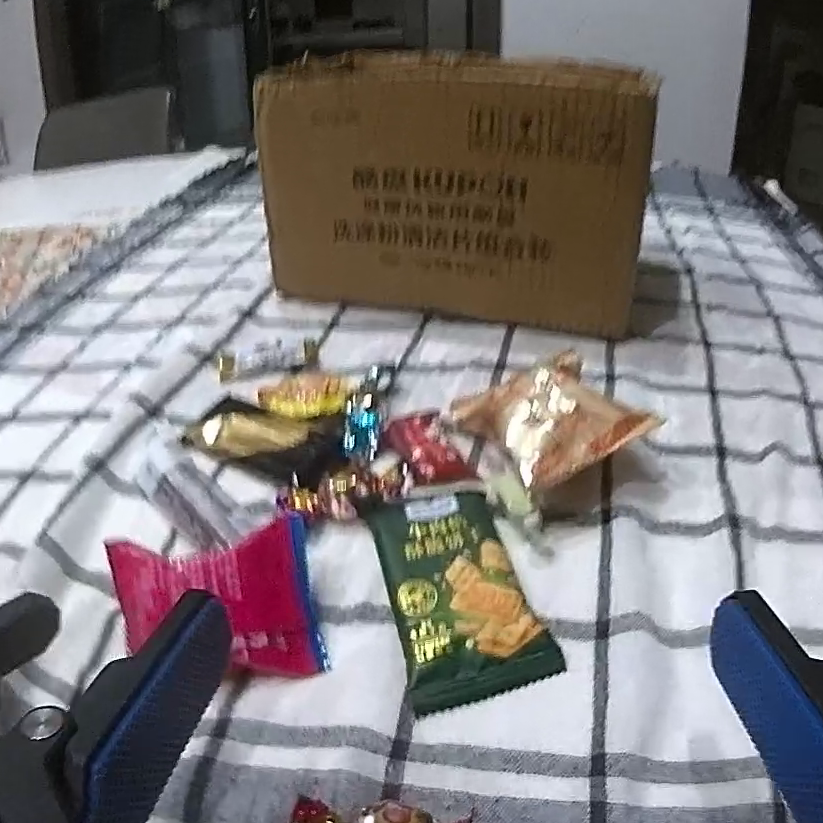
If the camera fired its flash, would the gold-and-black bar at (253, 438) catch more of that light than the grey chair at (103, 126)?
Yes.
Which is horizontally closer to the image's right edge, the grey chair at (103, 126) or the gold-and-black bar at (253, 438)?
The gold-and-black bar.
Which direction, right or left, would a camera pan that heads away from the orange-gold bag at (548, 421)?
Left.
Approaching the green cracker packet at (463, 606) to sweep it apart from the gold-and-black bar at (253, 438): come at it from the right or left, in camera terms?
Left.
